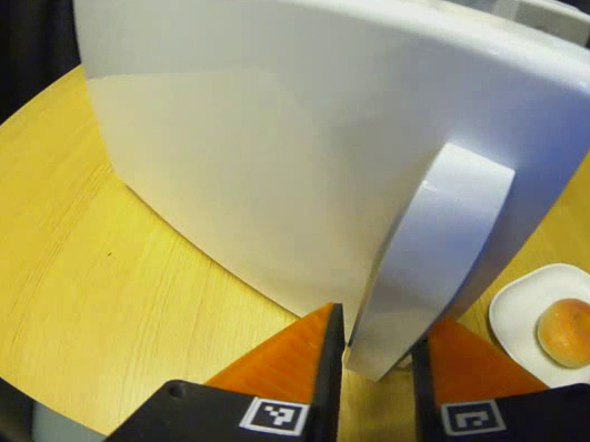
<question>depth from camera for the door handle seen at (428, 254)
Give it in metres. Tell me briefly.</question>
<answer>About 0.079 meters from the camera.</answer>
<question>From where this photo was taken, how far away is the point at (476, 225)? Give it in metres. Tell me briefly.</question>
<answer>Its depth is about 0.072 meters.</answer>
<question>hey which is further back, the point at (170, 333) or the point at (518, 224)
Tell me briefly.</question>
<answer>The point at (170, 333), by depth.</answer>
<question>Work out how far the point at (260, 390) is from the camera's viewpoint. Give it in metres. Tell me briefly.</question>
<answer>0.092 meters or so.</answer>
